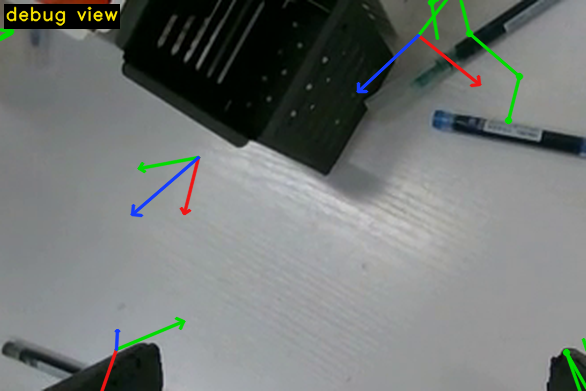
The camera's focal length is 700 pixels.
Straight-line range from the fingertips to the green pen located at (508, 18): 10.8 inches.
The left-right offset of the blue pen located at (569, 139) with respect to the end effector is 4.0 inches to the right.
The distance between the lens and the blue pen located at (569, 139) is 14.0 inches.
